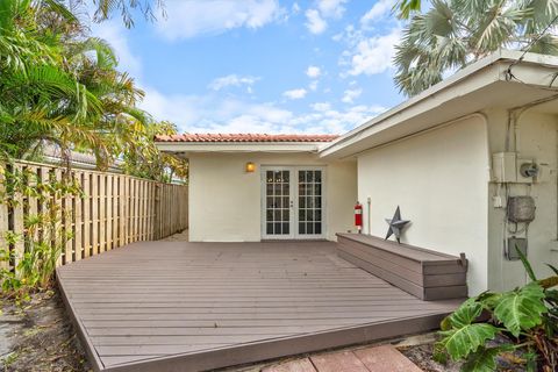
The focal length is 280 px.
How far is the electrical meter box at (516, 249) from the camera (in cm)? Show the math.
Edges: (515, 236), (515, 260)
Physical size: about 27.2 cm
Size in the image = 260 - 236 = 24 px
Depth = focal length * physical size / size in the image = 280 * 27.2 / 24 = 317.3 cm
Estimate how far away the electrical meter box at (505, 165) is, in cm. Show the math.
Edges: (504, 151), (504, 183)
Physical size: about 34.5 cm
Size in the image = 183 - 151 = 32 px
Depth = focal length * physical size / size in the image = 280 * 34.5 / 32 = 301.9 cm
